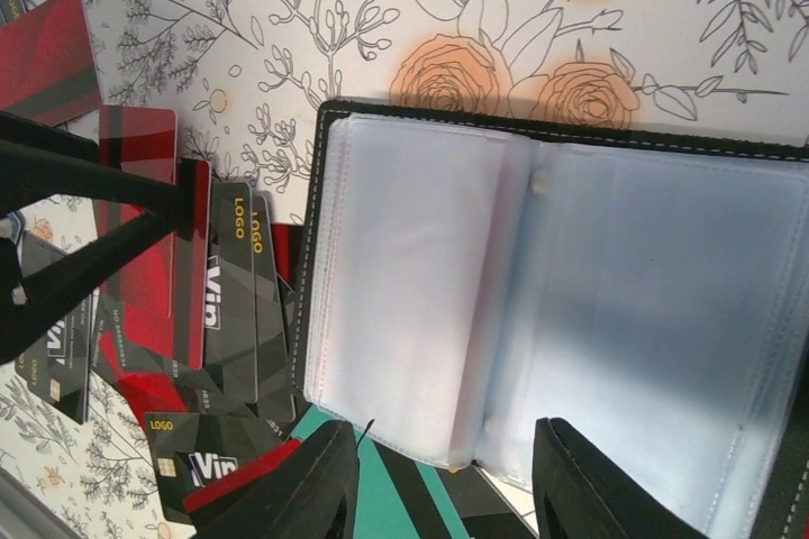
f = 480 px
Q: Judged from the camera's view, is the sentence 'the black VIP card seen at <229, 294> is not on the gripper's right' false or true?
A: True.
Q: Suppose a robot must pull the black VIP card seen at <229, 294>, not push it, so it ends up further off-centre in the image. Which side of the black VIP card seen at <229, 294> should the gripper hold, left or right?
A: Left.
